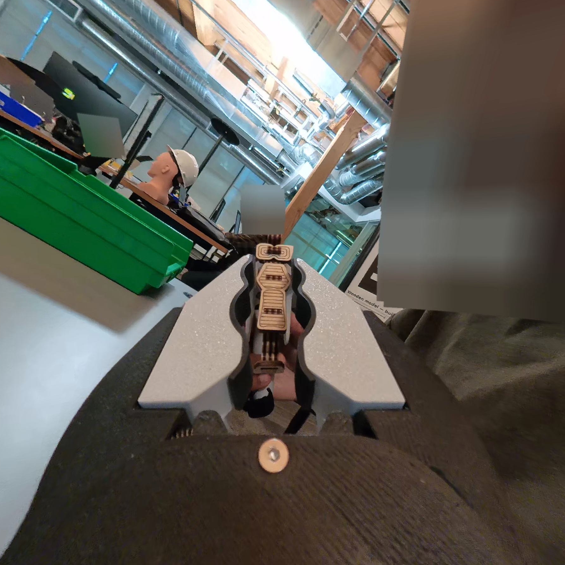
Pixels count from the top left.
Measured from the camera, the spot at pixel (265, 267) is 14.3 centimeters away.
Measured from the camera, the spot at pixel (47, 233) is 36.0 centimeters away.
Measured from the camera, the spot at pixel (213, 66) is 395.2 centimeters away.
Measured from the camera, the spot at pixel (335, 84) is 238.7 centimeters away.
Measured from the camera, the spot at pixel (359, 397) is 6.5 centimeters away.
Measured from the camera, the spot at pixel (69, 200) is 35.3 centimeters away.
